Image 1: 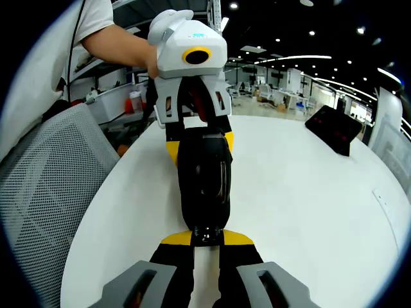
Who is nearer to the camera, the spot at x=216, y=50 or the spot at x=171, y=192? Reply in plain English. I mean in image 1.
The spot at x=216, y=50 sits closer.
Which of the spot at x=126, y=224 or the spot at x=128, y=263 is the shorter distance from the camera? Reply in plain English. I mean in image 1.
It looks like the spot at x=128, y=263 is nearer.
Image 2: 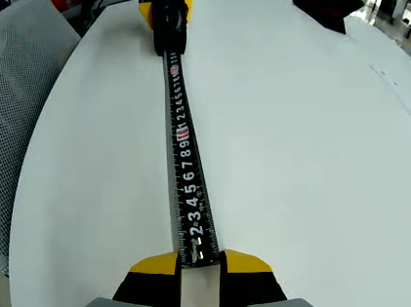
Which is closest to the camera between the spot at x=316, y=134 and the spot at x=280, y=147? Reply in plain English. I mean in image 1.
Should be the spot at x=280, y=147.
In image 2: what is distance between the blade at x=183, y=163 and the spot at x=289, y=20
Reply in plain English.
The distance is about 43.5 centimetres.
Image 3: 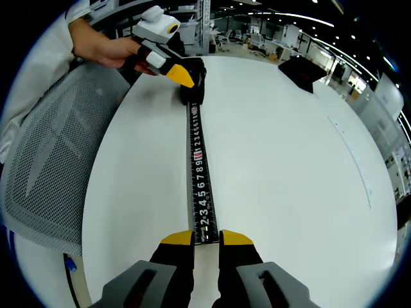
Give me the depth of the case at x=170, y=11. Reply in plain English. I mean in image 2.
Roughly 21.9 centimetres.
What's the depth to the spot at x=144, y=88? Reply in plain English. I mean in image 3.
I'd estimate 28.9 centimetres.
